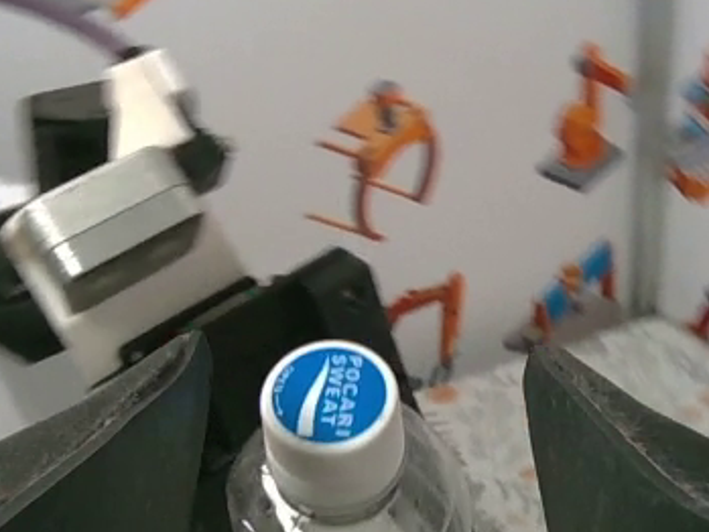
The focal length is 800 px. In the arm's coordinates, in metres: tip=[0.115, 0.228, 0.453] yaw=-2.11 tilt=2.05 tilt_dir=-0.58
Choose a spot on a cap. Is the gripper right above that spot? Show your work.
Cap: pixel (332, 396)
Where the gripper would land: (376, 453)
Gap right in the image ≈ -0.009 m
Gap up in the image ≈ 0.012 m
Image right, in the arm's axes = (cos(yaw), sin(yaw)) = (cos(-2.11), sin(-2.11)) = (-0.513, -0.858)
Image up, in the arm's axes = (-sin(yaw), cos(yaw)) = (0.858, -0.513)
Move = gap right × image right + gap up × image up = -0.009 × (-0.513, -0.858) + 0.012 × (0.858, -0.513) = (0.015, 0.002) m
Target = tip + move = (0.115, 0.228) + (0.015, 0.002) = (0.130, 0.230) m
Length of the move = √(0.015² + 0.002²) = 0.015 m
Lined up (within 0.02 m)? 0.015 < 0.02, so yes
